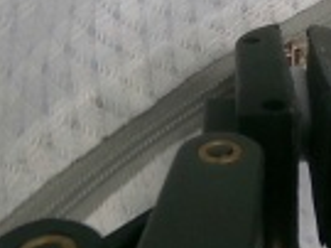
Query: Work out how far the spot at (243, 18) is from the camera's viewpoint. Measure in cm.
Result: The camera is 13.5 centimeters from the spot at (243, 18).
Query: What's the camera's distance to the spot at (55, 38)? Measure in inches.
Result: Its depth is about 4.9 inches.
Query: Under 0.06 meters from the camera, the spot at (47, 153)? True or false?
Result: False.
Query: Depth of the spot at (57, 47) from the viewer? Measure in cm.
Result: That's 12.0 centimeters.
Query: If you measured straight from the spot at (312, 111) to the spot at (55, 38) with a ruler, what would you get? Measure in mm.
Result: I'd say 60 millimeters.
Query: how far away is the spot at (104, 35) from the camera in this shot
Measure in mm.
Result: The depth is 124 millimeters.
